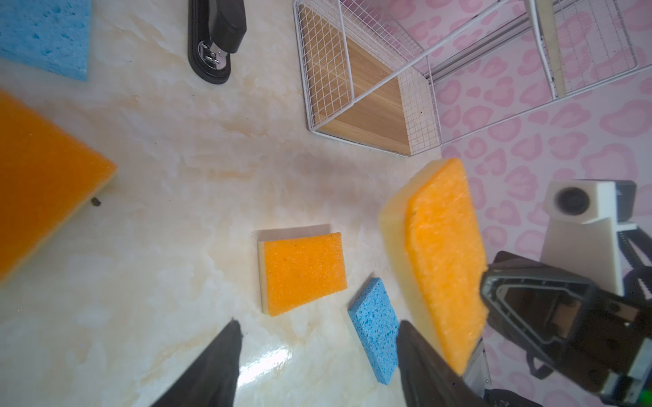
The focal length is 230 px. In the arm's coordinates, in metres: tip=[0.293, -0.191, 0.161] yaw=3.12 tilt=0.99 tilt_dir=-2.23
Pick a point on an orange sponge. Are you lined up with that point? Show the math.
Orange sponge: pixel (300, 265)
Where the gripper would land if it went straight down: (199, 301)
Offset right in the image ≈ 0.096 m
Offset up in the image ≈ 0.030 m
Image right, in the arm's axes = (cos(yaw), sin(yaw)) = (cos(3.12), sin(3.12)) = (-1.000, 0.022)
Image up, in the arm's axes = (-sin(yaw), cos(yaw)) = (-0.022, -1.000)
Move = offset right · image right + offset up · image up = 0.096 · (-1.000, 0.022) + 0.030 · (-0.022, -1.000) = (-0.097, -0.028) m
Target = tip + move = (0.293, -0.191) + (-0.097, -0.028) = (0.196, -0.219) m
Length of the move = √((-0.097)² + (-0.028)²) = 0.101 m
Lined up (within 0.02 m)? 0.101 ≥ 0.02, so no
